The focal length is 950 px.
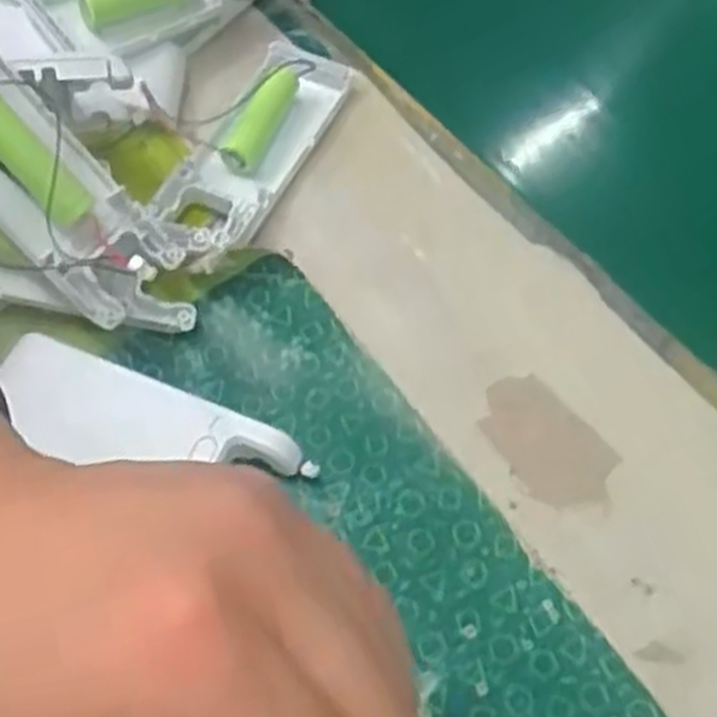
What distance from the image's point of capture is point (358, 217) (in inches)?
14.24

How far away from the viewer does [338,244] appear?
0.354 meters

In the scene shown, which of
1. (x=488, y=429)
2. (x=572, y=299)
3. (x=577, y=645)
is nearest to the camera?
(x=577, y=645)

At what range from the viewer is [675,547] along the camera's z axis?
30.9 centimetres

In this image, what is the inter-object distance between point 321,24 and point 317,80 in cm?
4.8

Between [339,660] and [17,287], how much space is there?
0.720 ft

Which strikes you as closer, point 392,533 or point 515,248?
point 392,533

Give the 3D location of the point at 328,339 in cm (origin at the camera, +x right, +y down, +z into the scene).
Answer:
(-1.1, -0.8, 33.1)

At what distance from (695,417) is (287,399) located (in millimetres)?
138

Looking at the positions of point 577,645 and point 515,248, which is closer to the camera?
point 577,645

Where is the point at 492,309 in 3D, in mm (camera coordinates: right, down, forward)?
(48, -19, 346)

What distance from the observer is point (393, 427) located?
1.046 feet

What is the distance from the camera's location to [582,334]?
1.131 ft

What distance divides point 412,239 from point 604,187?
70.6cm

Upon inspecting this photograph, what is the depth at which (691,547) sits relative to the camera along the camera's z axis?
309 mm

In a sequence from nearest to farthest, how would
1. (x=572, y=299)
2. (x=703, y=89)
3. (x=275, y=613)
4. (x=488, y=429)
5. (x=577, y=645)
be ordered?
(x=275, y=613) < (x=577, y=645) < (x=488, y=429) < (x=572, y=299) < (x=703, y=89)

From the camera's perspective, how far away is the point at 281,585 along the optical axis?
149mm

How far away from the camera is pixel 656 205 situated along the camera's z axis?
0.956 metres

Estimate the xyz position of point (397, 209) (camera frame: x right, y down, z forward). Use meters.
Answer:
(0.015, -0.059, 0.366)

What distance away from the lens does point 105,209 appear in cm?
31.5

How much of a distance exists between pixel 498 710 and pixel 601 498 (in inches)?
2.94

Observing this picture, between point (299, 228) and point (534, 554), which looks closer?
point (534, 554)

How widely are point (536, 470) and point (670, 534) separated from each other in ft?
0.147
